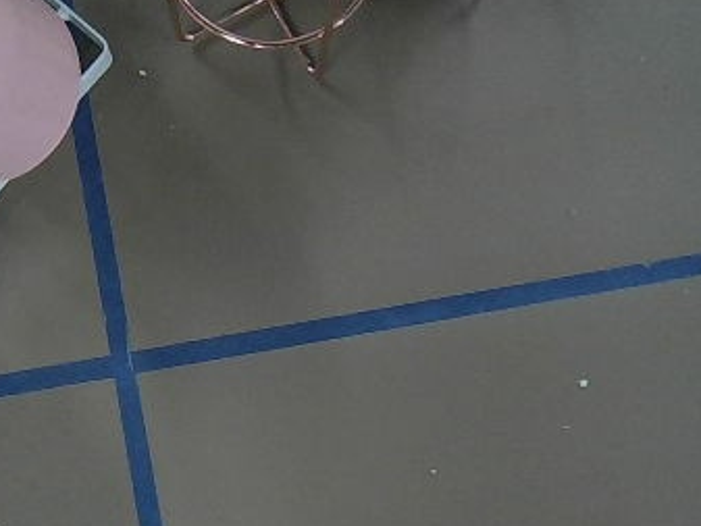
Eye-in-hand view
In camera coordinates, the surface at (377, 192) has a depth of 436mm.
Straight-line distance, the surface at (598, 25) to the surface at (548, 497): 211mm.
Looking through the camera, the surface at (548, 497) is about 427mm away.
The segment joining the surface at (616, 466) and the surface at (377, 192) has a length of 159mm.
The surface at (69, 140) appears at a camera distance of 425mm.
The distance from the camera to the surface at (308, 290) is 428mm.
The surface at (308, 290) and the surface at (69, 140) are 126mm apart.
